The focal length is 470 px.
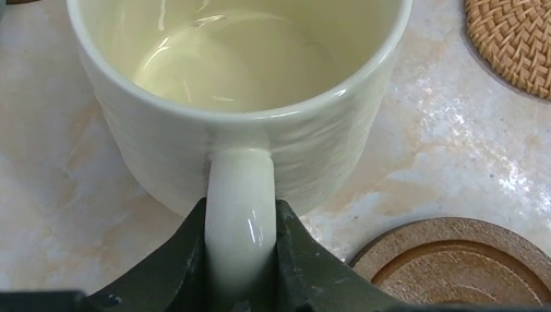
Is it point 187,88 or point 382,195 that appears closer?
point 187,88

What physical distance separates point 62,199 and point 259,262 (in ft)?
0.436

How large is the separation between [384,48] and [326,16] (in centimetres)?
6.1

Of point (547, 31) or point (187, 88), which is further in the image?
point (547, 31)

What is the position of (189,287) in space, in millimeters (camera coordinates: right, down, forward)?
(-16, 24, 84)

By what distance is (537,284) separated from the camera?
202mm

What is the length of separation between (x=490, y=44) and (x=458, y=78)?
2.1 centimetres

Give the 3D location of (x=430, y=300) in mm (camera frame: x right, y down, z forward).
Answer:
(63, 60, 199)

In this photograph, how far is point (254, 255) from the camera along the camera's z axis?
10.9 cm

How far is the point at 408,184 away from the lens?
21.5 centimetres

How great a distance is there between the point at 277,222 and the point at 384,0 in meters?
0.072

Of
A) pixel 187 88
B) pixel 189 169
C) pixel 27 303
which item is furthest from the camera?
pixel 187 88

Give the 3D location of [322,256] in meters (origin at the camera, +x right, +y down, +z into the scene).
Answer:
(0.010, 0.021, 0.099)

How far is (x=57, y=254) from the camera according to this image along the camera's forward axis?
20.1 cm

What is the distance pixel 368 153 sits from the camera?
0.216 meters

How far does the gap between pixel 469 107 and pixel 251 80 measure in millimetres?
105

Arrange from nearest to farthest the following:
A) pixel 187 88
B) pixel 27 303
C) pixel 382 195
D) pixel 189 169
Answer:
pixel 27 303, pixel 189 169, pixel 187 88, pixel 382 195

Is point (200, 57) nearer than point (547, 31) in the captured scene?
Yes

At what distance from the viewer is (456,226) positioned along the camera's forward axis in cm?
20.7

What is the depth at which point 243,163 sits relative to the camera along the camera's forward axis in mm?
119

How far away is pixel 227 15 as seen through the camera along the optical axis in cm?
18.8

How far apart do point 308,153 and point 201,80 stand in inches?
2.87

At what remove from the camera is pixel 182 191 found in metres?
0.146
